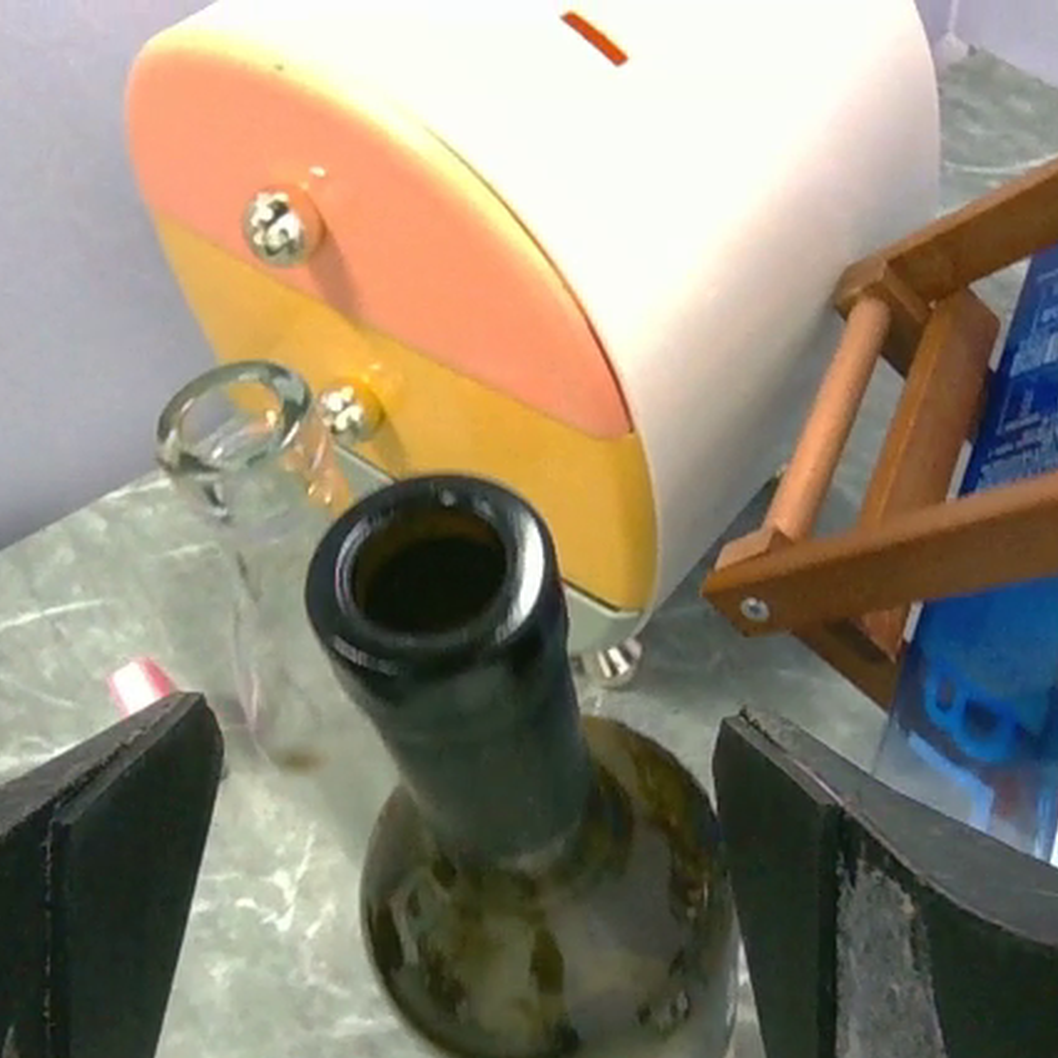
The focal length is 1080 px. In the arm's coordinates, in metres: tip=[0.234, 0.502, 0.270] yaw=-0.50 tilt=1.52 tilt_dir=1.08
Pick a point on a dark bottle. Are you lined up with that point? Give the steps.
Dark bottle: pixel (551, 914)
Where the gripper would land if it went straight down: (465, 727)
Gap right in the image ≈ 0.005 m
Gap up in the image ≈ -0.009 m
Image right, in the arm's axes = (cos(yaw), sin(yaw)) = (cos(-0.50), sin(-0.50)) = (0.878, -0.479)
Image up, in the arm's axes = (-sin(yaw), cos(yaw)) = (0.479, 0.878)
Move = gap right · image right + gap up · image up = 0.005 · (0.878, -0.479) + (-0.009) · (0.479, 0.878) = (0.000, -0.010) m
New position = tip + move = (0.234, 0.502) + (0.000, -0.010) = (0.234, 0.492) m
Distance to move = √(0.000² + (-0.010)²) = 0.010 m
Lined up (within 0.02 m)? 0.010 < 0.02, so yes
